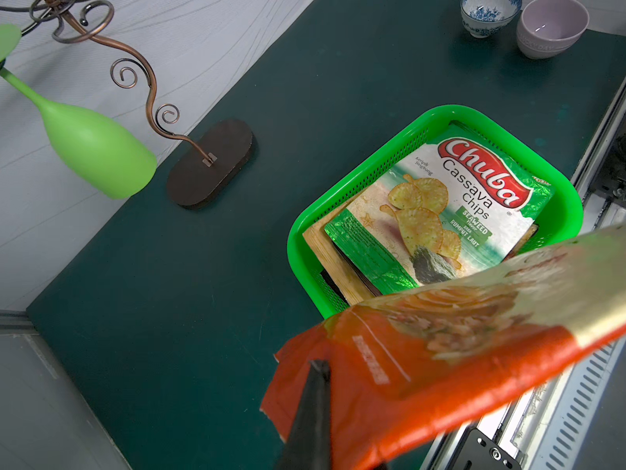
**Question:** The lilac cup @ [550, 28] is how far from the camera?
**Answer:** 49.0 cm, roughly.

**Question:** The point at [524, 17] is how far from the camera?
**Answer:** 48.7 cm, roughly.

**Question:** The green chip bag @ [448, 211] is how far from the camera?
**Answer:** 34.1 cm, roughly.

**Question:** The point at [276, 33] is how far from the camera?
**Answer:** 66.5 cm, roughly.

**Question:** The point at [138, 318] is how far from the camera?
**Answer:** 50.9 cm, roughly.

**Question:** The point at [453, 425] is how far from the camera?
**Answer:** 6.4 cm, roughly.

